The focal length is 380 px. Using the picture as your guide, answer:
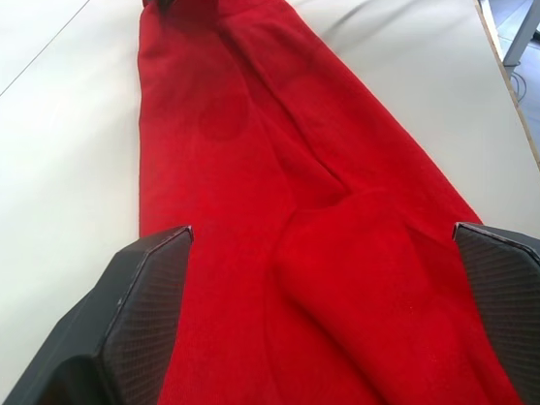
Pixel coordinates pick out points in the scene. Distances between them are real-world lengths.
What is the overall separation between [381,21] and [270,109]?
17.5cm

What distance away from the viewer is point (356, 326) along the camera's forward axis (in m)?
0.165

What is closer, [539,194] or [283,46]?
[539,194]

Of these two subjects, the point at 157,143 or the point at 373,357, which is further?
the point at 157,143

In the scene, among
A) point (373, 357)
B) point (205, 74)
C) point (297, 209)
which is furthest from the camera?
point (205, 74)

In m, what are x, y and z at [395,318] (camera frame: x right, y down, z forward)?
(0.055, 0.051, 0.167)

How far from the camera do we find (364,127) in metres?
0.257

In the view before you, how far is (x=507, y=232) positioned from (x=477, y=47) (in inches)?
12.29

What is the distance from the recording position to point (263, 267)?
0.194 metres

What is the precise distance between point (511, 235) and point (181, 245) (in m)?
0.074

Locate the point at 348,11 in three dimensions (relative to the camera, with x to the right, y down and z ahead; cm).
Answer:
(7.9, -19.1, 37.8)

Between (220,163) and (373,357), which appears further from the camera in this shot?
(220,163)

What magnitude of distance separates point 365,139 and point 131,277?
20.9cm

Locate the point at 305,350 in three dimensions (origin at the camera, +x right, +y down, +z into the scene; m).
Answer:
(0.016, 0.065, 0.166)

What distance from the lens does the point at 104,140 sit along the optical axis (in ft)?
0.922

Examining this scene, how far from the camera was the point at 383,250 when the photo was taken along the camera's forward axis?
0.191 m

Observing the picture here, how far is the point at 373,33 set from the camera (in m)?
0.349

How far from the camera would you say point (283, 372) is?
0.162 metres

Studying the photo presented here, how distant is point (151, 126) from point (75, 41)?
0.596 ft

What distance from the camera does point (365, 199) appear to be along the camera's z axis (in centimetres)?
21.4

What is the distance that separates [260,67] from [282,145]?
0.088 m

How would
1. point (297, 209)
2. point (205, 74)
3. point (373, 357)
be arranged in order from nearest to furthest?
point (373, 357), point (297, 209), point (205, 74)

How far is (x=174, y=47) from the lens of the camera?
0.324 meters
